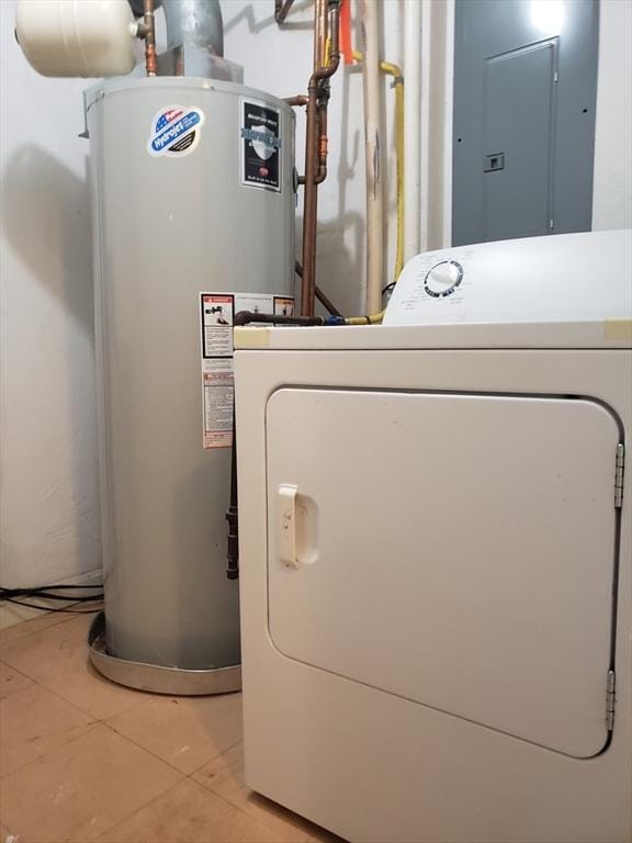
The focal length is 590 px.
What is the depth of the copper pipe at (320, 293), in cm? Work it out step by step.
Edges: (294, 262), (340, 317)
Actual span ≈ 21.1 cm
Span in pixels = √((340 − 294)² + (317 − 262)²) = 72 px
Distance from the camera = focal length × actual span / span in pixels = 590 × 21.1 / 72 = 172.9 cm
